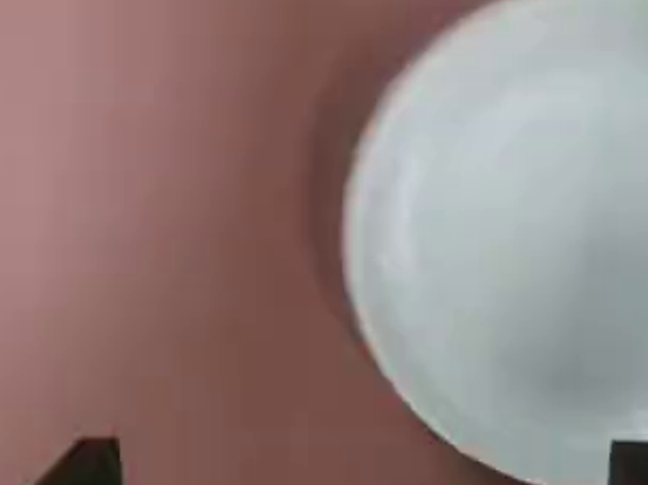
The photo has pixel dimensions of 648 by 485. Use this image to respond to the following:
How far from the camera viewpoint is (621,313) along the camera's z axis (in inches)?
13.10

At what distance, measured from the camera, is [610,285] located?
1.087 ft

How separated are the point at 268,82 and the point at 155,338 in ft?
0.414

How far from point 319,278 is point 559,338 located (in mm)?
105

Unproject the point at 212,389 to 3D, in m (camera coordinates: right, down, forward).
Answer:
(-0.049, 0.065, 0.384)

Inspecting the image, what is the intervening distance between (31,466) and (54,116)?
0.541 feet

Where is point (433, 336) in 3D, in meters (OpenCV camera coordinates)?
(0.046, 0.039, 0.345)

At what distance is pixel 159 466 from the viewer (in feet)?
1.300

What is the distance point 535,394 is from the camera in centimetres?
34.3

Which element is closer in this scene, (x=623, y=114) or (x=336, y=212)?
(x=623, y=114)

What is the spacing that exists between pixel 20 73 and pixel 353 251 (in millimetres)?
169

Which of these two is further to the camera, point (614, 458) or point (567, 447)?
point (567, 447)

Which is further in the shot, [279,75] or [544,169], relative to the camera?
[279,75]

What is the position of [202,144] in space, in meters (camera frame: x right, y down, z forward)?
(-0.052, -0.043, 0.364)

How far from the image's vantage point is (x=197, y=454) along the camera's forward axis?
1.283ft

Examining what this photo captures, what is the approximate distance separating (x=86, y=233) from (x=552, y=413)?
0.218 m

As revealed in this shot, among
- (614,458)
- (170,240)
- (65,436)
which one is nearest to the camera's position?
(614,458)

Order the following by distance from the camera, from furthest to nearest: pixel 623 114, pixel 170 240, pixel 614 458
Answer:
pixel 170 240 > pixel 623 114 > pixel 614 458

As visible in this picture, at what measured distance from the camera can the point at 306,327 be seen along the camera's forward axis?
1.213 ft

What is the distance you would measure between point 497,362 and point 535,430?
32 mm

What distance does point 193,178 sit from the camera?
36.8cm

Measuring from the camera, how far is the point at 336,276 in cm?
36.3

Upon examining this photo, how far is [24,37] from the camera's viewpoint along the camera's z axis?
1.221 ft
